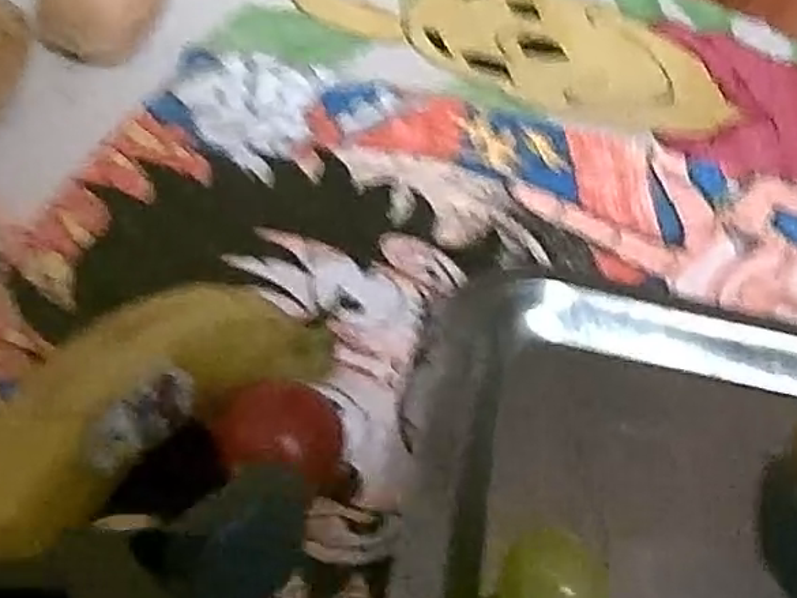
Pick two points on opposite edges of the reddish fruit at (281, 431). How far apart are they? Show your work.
Actual size ≈ 3.0 cm
Edges: (217, 416), (343, 446)
Size in the image = √((343 − 217)² + (446 − 416)²) = 130 px
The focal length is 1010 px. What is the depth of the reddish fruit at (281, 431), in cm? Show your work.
Distance from the camera = focal length × actual size / size in the image = 1010 × 3.0 / 130 = 23.3 cm
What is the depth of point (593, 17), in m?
0.536
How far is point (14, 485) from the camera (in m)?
0.175
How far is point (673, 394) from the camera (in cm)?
30.6
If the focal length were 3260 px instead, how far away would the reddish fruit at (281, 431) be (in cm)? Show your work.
Distance from the camera = focal length × actual size / size in the image = 3260 × 3.0 / 130 = 75.2 cm
